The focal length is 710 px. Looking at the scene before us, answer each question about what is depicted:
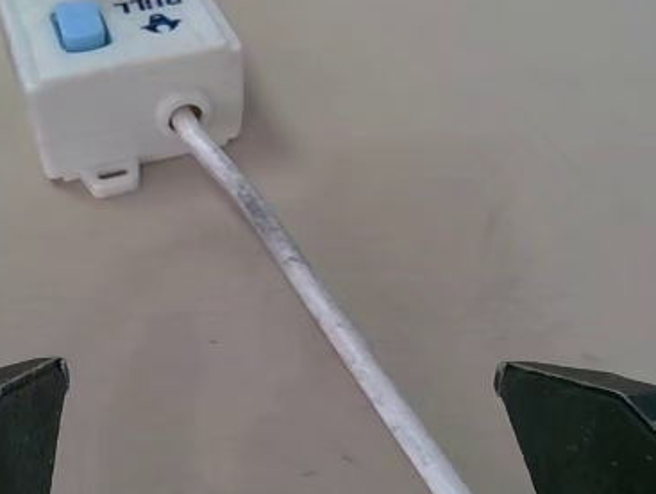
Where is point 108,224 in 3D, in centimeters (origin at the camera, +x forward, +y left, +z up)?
(19.3, 6.2, 0.6)

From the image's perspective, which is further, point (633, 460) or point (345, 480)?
point (345, 480)

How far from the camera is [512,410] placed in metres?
0.104

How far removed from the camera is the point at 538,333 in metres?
0.187

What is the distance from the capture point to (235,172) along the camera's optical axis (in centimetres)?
18.7

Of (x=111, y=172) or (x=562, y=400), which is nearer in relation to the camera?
(x=562, y=400)

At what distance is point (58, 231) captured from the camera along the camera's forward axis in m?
0.189

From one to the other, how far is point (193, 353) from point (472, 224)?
0.092 m

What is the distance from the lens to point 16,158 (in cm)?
20.6

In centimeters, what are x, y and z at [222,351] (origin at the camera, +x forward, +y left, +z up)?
(16.9, 2.6, -2.5)

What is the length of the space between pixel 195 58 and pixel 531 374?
133 millimetres

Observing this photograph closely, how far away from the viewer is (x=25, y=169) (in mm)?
203

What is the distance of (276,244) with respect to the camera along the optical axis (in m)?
0.174

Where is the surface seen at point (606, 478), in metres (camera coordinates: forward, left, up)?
(0.080, -0.031, -0.026)

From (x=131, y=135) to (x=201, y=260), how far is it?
4.2 centimetres

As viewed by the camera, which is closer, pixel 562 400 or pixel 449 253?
pixel 562 400

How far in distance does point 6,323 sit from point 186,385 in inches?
1.94

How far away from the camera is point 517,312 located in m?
0.191

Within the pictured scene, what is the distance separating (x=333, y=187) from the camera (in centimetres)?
21.7

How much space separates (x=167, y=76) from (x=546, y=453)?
14.2 centimetres

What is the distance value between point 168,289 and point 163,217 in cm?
2.6
